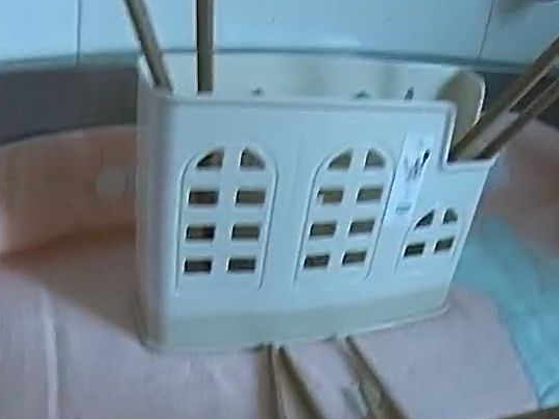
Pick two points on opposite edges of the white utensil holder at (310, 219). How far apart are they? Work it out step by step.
Physical size ≈ 15.6 cm
Opposite edges: (307, 56), (319, 338)
Apparent size = √((319 − 307)² + (338 − 56)²) = 282 px
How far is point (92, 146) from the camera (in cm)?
37.7
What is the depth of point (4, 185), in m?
0.347
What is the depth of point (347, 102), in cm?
27.9
